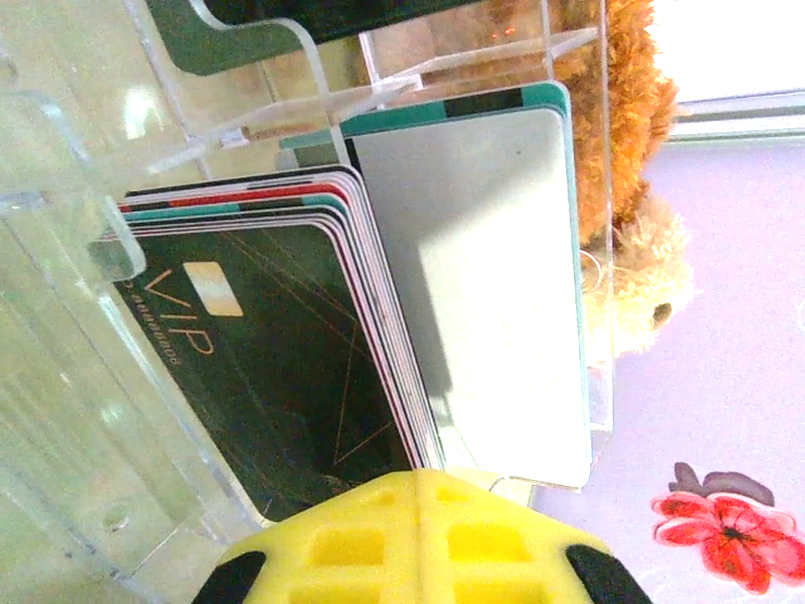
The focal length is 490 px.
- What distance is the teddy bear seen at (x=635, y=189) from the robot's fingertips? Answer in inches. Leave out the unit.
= 5
